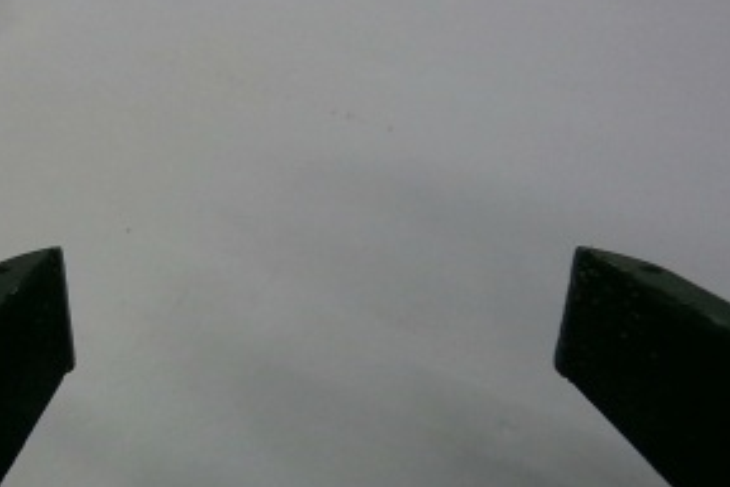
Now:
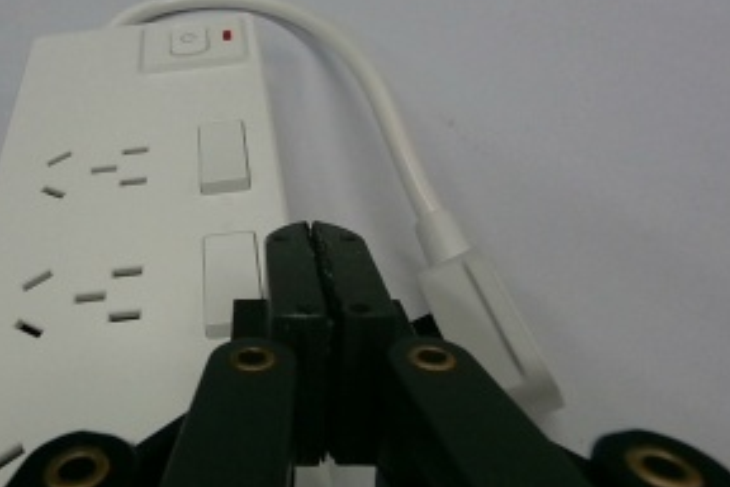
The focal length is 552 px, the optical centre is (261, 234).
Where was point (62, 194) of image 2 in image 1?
out of view
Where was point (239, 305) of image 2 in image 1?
on the gripper
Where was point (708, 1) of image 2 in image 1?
out of view
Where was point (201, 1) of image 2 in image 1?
out of view
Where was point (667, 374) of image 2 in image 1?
[57, 3]
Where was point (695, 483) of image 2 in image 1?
on the gripper
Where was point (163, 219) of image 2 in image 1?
out of view
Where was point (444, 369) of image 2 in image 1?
on the gripper
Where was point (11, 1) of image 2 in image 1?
out of view
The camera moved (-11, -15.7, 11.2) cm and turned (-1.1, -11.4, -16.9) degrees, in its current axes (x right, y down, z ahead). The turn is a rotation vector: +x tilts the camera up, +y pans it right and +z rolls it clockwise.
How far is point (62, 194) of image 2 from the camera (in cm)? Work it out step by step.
Same point in image 1: out of view, so can't triangulate
Estimated depth: about 15.5 cm
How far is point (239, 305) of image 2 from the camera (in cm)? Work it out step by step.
Same point in image 1: it moves with the camera, so can't triangulate
Estimated depth: about 9.1 cm
